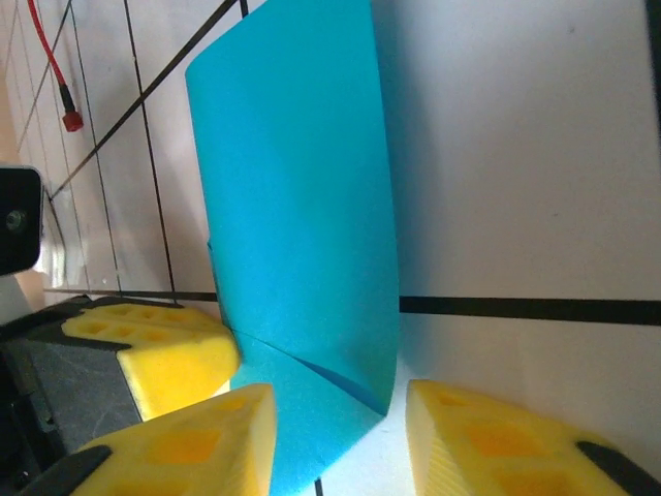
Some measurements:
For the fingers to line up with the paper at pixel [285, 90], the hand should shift 14 mm to the left.
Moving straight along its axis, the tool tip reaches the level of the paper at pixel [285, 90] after 48 mm.
